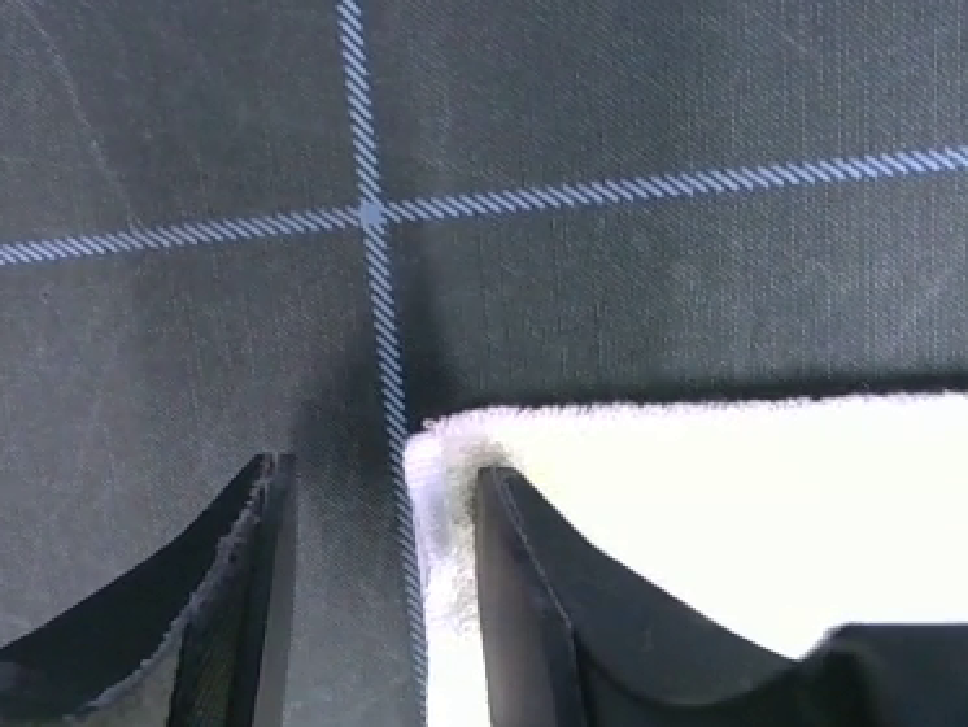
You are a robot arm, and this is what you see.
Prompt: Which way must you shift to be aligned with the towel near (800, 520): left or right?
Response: Aligning the TCP with the towel near (800, 520) requires a shift to the right.

